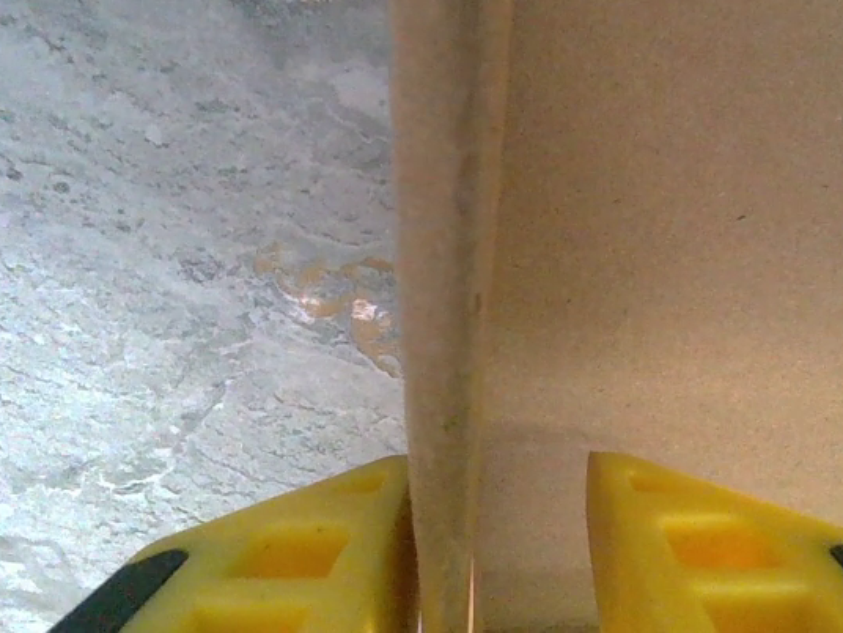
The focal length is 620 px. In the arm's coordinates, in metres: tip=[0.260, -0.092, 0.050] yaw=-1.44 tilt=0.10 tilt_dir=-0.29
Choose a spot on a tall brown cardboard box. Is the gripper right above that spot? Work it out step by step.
Tall brown cardboard box: at (694, 104)
Going straight down, the gripper lands at: (497, 363)
Error right in the picture ≈ 0.035 m
Error up in the picture ≈ 0.052 m
Picture right, in the arm's axes = (cos(yaw), sin(yaw)) = (cos(-1.44), sin(-1.44)) = (0.130, -0.991)
Picture up, in the arm's axes = (-sin(yaw), cos(yaw)) = (0.991, 0.130)
Move = error right × picture right + error up × picture up = 0.035 × (0.130, -0.991) + 0.052 × (0.991, 0.130) = (0.056, -0.028) m
Target = tip + move = (0.260, -0.092) + (0.056, -0.028) = (0.316, -0.120) m
Length of the move = √(0.056² + (-0.028)²) = 0.063 m
Lined up (within 0.02 m)? 0.063 ≥ 0.02, so no
